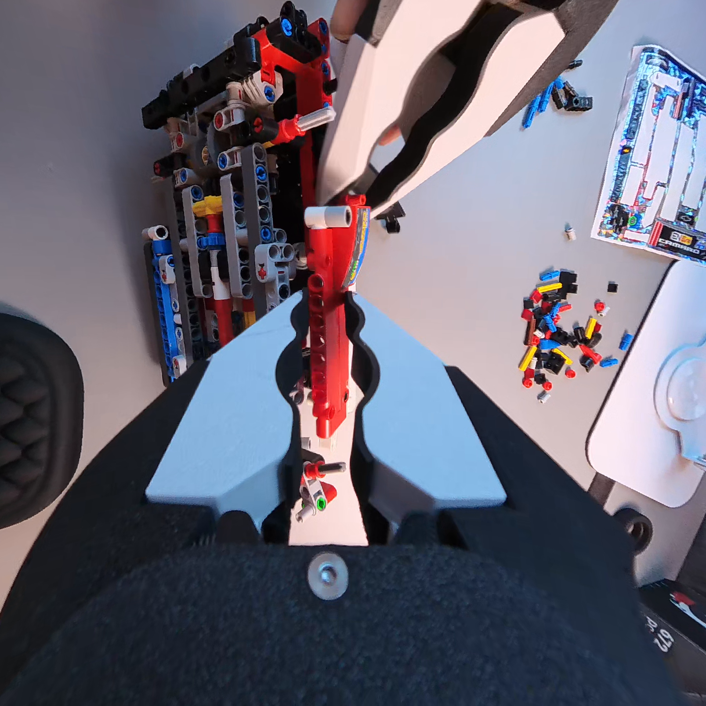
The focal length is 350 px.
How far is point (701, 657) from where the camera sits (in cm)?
34.9

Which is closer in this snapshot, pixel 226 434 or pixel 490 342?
pixel 226 434

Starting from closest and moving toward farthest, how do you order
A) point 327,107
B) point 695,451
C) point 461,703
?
point 461,703
point 327,107
point 695,451

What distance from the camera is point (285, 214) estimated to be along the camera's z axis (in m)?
0.156

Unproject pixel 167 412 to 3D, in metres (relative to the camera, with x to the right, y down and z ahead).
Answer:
(-0.042, 0.013, 0.078)

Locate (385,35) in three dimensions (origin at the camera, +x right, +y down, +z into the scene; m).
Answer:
(0.010, -0.101, 0.105)

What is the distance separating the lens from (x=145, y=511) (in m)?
0.061

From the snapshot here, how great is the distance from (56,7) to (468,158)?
0.274m

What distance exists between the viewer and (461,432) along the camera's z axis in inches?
3.11

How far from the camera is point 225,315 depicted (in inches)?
6.55

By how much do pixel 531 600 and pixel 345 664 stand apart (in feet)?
0.084

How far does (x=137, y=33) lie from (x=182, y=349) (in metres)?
0.190

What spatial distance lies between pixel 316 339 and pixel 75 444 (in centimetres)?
17.7

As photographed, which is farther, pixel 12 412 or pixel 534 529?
pixel 12 412

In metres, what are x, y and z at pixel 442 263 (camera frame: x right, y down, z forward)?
(0.068, -0.072, 0.277)

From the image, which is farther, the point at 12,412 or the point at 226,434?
the point at 12,412

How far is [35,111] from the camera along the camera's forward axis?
17.8cm

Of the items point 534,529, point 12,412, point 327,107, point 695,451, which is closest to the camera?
point 534,529

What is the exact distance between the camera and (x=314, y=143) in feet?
0.472

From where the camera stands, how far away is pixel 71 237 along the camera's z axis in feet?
0.640

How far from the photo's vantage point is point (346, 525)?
28.9 cm

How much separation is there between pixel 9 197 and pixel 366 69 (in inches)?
8.32
